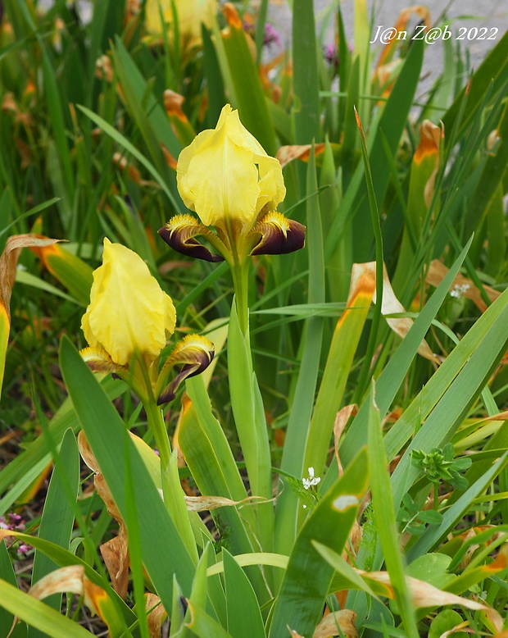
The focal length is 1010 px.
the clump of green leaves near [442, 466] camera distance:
0.402 metres.
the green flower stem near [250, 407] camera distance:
0.427 metres.
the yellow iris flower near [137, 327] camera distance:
0.361 metres.
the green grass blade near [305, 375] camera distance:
0.480 metres.
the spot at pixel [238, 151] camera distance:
0.393 metres.
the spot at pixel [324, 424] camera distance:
0.477 metres.
